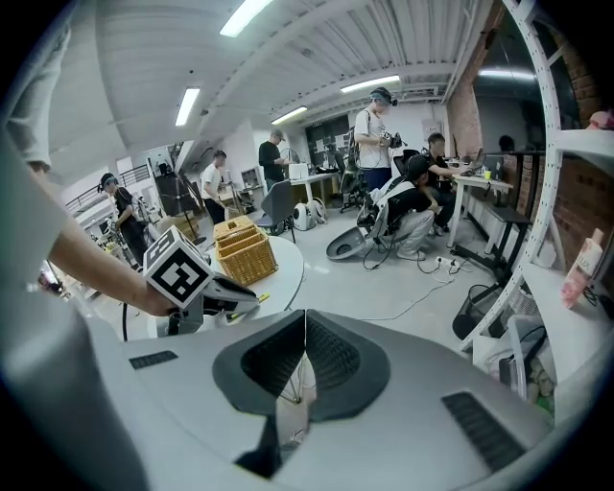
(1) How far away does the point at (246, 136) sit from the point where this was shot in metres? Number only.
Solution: 3.51
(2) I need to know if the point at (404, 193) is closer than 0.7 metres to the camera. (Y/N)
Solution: N
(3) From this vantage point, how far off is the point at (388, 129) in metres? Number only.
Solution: 3.25
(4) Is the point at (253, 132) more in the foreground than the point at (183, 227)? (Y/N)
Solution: N
